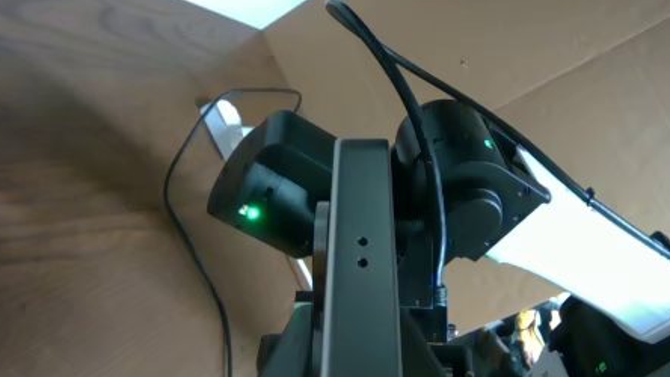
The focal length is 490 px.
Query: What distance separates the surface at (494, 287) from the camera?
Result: That's 101.7 centimetres.
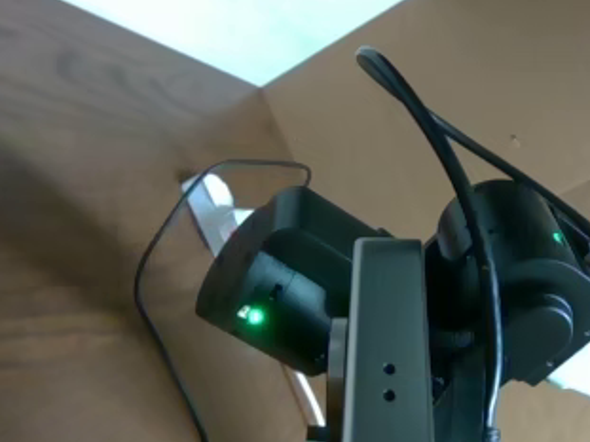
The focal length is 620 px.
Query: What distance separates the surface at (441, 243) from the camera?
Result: That's 27.6 centimetres.
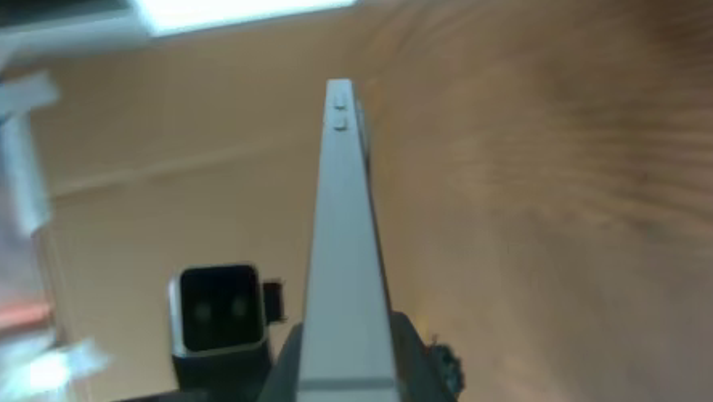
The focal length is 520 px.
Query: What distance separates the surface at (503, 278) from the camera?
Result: That's 57.8 centimetres.
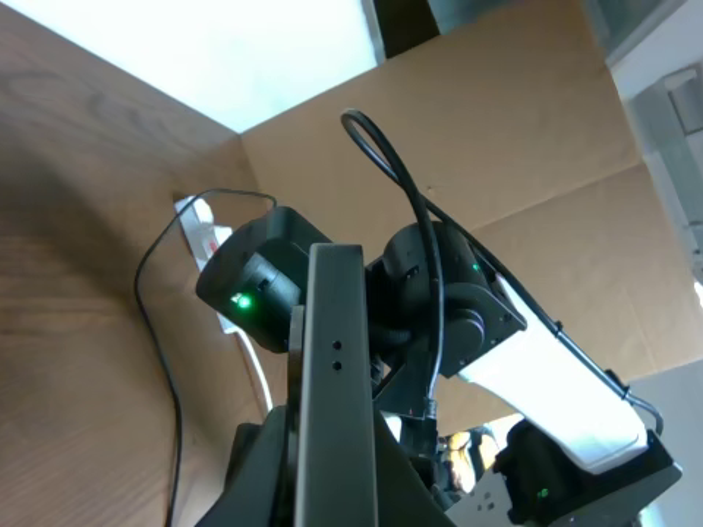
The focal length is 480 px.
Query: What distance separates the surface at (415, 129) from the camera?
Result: That's 104.7 centimetres.
